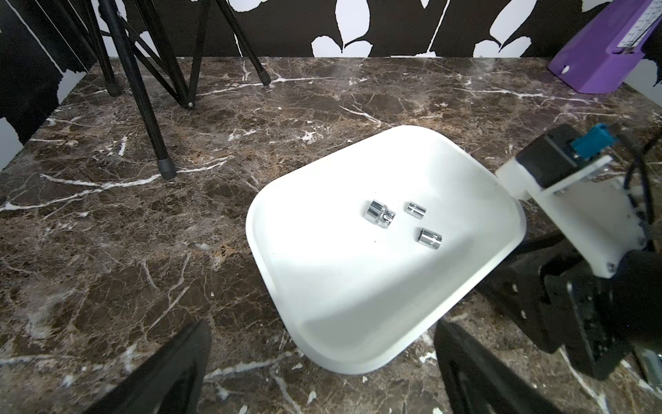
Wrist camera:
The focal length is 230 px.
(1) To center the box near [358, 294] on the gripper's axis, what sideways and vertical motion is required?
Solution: right 33 mm / down 91 mm
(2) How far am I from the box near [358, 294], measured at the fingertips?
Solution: 140 mm
